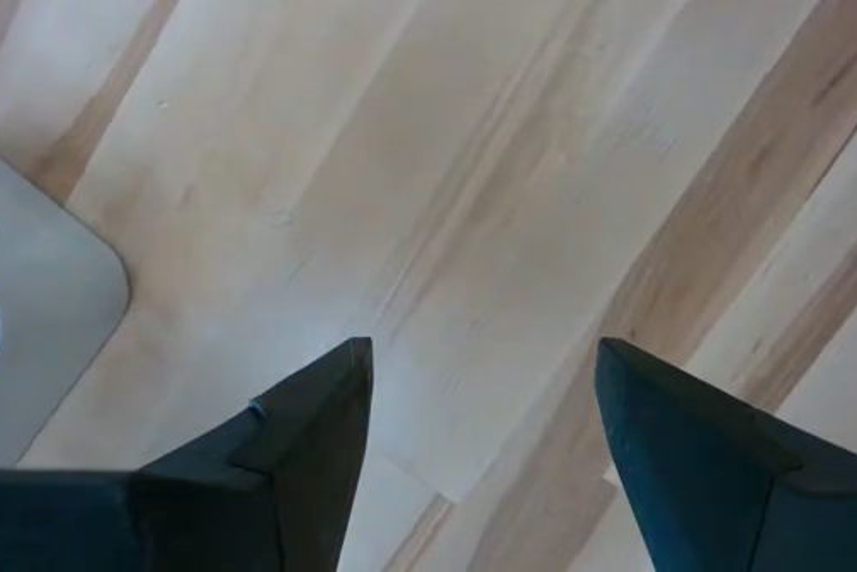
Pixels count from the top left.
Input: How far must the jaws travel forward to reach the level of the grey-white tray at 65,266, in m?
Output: 0.099 m
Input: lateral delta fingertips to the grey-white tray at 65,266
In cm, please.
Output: left 15.5 cm
